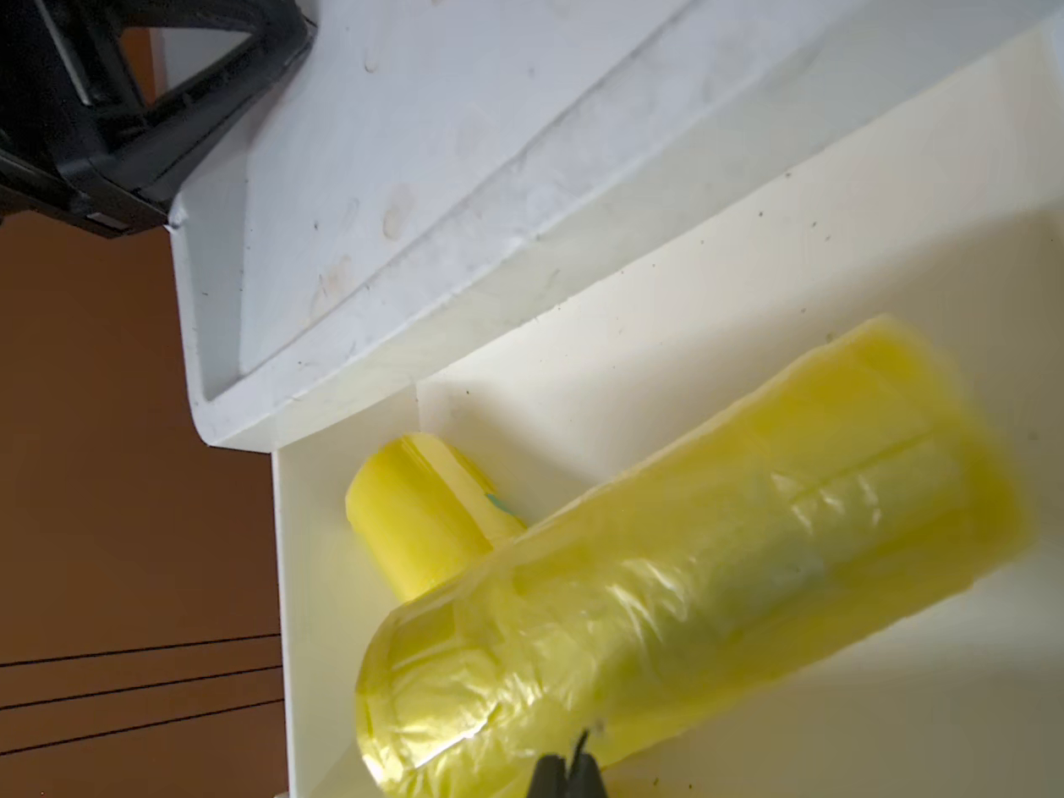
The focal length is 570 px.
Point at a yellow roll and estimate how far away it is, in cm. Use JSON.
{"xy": [831, 507], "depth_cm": 9.7}
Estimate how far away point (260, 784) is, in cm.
66.6
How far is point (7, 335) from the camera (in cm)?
47.0
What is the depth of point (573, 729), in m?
0.111
